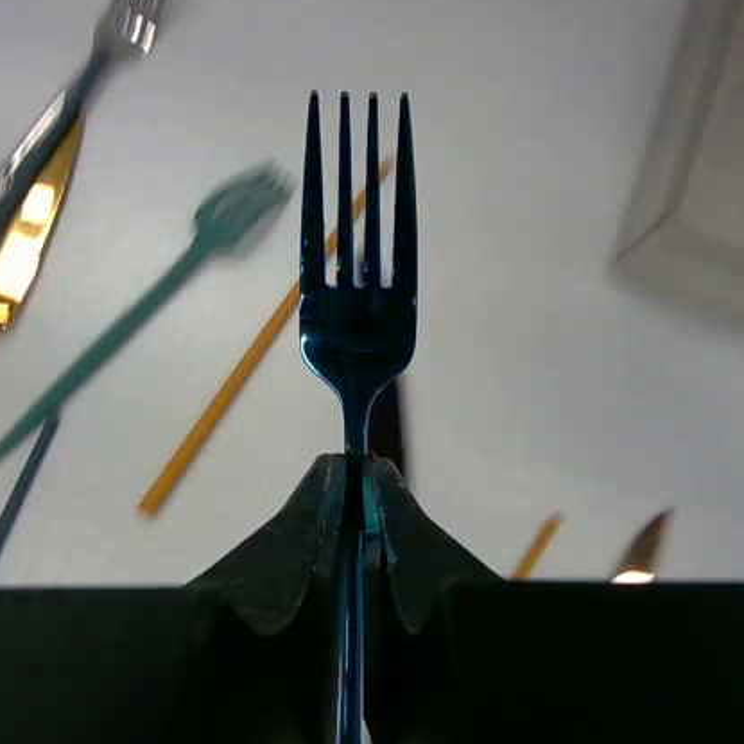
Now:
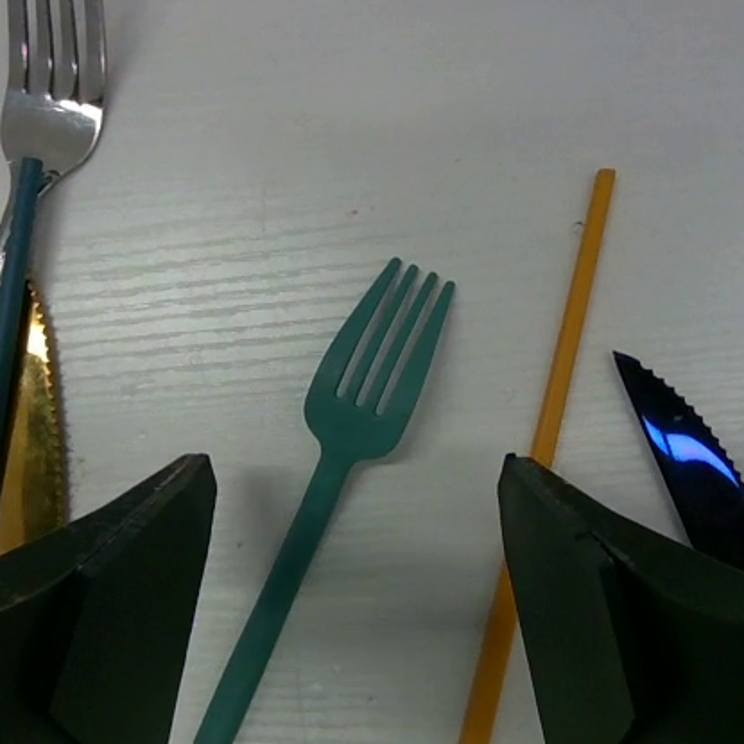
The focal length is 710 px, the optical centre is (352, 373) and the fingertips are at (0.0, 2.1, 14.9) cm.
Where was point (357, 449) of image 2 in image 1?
[215, 239]
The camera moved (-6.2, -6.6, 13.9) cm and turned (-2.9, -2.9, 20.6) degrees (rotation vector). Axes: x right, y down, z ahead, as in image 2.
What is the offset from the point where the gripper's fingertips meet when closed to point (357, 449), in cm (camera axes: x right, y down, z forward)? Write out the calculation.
Same point in image 1: (215, 239)
Lens distortion: small
Without the rotation = (215, 239) rotated by (2.9, 2.9, -20.6) degrees = (206, 254)
Parallax in y = 254 - 449 = -195 px
Pixels from centre = 254 - 373 = -119 px
Depth = (focal length * move down - pixels from centre * move ahead) / parallax = (710 * (-6.6) - (-119) * 13.9) / (-195) = (-4686 - (-1654.1)) / (-195) = -3031.9 / (-195) = 15.5 cm
Right of the camera = (x - centre x) * depth / focal length = (357 - 352) * 15.5 / 710 = 0.1 cm
Down from the camera = (y - centre y) * depth / focal length = (449 - 373) * 15.5 / 710 = 1.7 cm
Offset = (right, down, depth) - fingertips = (0.1, 1.7, 15.5) - (0.0, 2.1, 14.9) = (0.1, -0.4, 0.6) cm
Between the fingers? maybe
